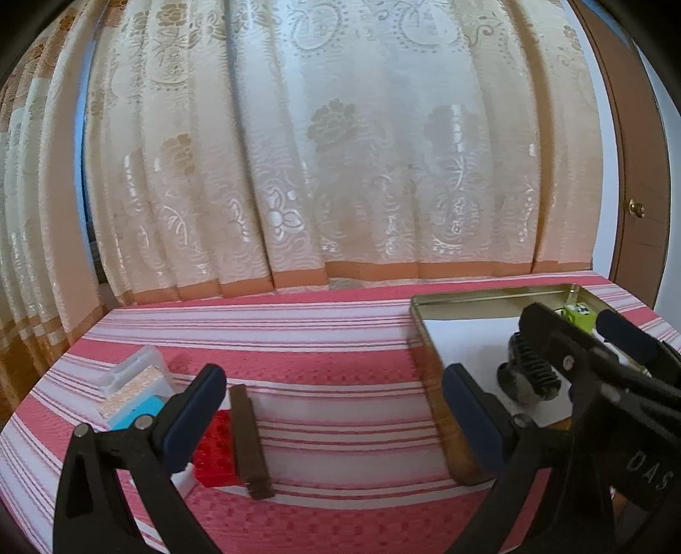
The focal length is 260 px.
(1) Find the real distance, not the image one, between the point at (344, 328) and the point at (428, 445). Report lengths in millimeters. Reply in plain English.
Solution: The estimated distance from the point at (428, 445) to the point at (344, 328) is 187 mm.
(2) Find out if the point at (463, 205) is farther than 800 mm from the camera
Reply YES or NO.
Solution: NO.
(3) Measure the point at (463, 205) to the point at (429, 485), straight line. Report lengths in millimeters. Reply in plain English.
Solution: Measured point to point, the point at (463, 205) and the point at (429, 485) are 396 mm apart.
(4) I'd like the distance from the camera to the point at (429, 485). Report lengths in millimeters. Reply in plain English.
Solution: In this image, the depth of the point at (429, 485) is roughly 131 mm.
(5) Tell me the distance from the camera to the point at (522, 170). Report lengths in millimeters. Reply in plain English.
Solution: From the lens, the point at (522, 170) is about 338 mm away.
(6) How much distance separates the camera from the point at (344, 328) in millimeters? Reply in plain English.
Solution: Relative to the camera, the point at (344, 328) sits at a depth of 326 mm.
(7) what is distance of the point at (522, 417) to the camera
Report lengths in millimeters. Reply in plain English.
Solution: Measured from the camera, the point at (522, 417) is 61 mm away.
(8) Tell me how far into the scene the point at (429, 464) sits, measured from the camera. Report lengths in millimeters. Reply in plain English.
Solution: Measured from the camera, the point at (429, 464) is 146 mm away.
